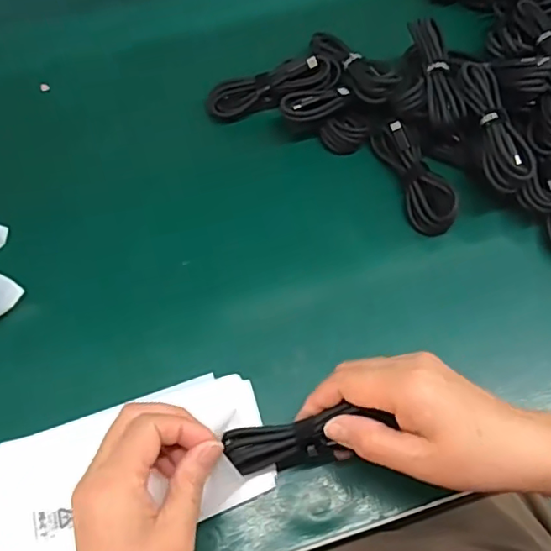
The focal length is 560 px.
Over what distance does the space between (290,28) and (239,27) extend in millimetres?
52

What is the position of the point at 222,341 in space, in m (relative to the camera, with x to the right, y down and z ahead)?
(-0.041, 0.050, 0.424)

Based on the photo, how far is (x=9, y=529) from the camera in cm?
33.6

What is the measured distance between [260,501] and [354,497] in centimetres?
6.1

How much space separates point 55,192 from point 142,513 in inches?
11.87

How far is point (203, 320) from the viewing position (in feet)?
1.406

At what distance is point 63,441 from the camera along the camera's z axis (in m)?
0.386

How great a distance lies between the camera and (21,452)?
1.227 ft

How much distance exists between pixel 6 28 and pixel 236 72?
0.726 feet

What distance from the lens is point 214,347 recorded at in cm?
42.2

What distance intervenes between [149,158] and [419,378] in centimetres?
32.2

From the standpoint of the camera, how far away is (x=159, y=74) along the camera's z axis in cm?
54.1

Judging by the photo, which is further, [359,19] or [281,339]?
[359,19]

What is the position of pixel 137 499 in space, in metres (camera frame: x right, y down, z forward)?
(-0.070, 0.113, 0.280)

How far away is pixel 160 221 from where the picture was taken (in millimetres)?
469

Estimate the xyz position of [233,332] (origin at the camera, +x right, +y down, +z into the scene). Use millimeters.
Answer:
(-32, 43, 424)

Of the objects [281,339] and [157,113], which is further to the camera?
[157,113]

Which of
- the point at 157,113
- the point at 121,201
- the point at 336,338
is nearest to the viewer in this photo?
the point at 336,338

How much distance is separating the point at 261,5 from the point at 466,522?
0.527 meters

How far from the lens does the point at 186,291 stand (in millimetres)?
436

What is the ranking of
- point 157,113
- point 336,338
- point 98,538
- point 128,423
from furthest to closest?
1. point 157,113
2. point 336,338
3. point 128,423
4. point 98,538

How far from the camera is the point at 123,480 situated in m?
0.281

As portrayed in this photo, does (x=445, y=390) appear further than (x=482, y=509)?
No
